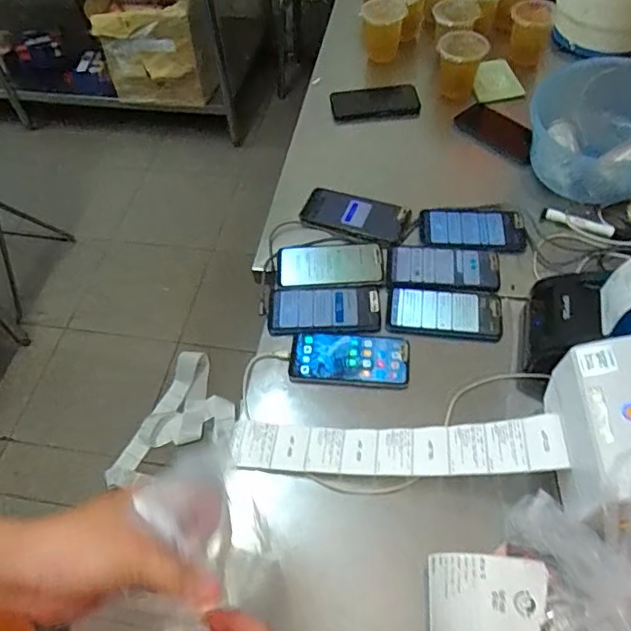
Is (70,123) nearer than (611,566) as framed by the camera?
No

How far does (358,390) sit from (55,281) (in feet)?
5.161

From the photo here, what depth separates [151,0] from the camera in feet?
6.782

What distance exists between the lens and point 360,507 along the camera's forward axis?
2.149 ft

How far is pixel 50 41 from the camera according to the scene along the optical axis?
87.32 inches

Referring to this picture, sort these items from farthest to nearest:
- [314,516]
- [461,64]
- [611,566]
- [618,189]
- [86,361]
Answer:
[86,361]
[461,64]
[618,189]
[314,516]
[611,566]

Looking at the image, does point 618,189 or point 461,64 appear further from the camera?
point 461,64

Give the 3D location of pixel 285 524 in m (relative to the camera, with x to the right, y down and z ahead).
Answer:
(-0.035, 0.246, 0.654)

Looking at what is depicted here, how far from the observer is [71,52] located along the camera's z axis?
7.225 ft

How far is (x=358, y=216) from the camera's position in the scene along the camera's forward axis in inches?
34.78

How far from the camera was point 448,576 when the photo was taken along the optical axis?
0.545m

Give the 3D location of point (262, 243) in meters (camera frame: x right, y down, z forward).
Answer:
(-0.084, -0.115, 0.877)

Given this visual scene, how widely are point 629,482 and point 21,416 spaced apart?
1682 mm

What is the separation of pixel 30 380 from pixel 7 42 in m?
1.505

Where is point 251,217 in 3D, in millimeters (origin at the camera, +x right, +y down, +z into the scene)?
(-240, -368, 2083)

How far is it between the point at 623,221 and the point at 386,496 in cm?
55.9

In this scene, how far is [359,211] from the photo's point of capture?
2.915 ft

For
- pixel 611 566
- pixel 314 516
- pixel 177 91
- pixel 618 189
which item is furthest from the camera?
pixel 177 91

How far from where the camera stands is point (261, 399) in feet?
2.416

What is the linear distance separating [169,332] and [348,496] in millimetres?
1337

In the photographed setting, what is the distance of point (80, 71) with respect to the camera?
88.68 inches

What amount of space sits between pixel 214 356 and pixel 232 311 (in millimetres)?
177
